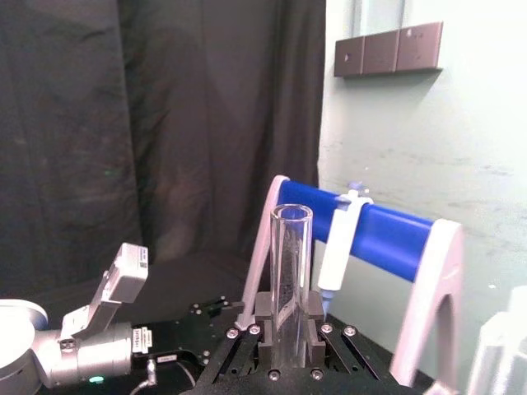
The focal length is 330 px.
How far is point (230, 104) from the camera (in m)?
0.807
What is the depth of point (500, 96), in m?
0.601
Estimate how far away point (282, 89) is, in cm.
83.7
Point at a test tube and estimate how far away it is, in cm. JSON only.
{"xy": [291, 341], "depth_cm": 14.0}
